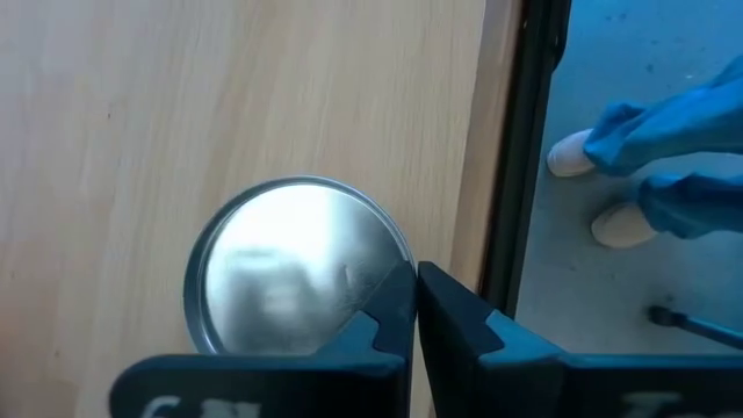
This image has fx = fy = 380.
L/R of the silver-topped can at pixel <295, 267> w.r.t. gripper: left
the silver-topped can at pixel <295, 267> approach depth from the jaw tips: 1.2 centimeters
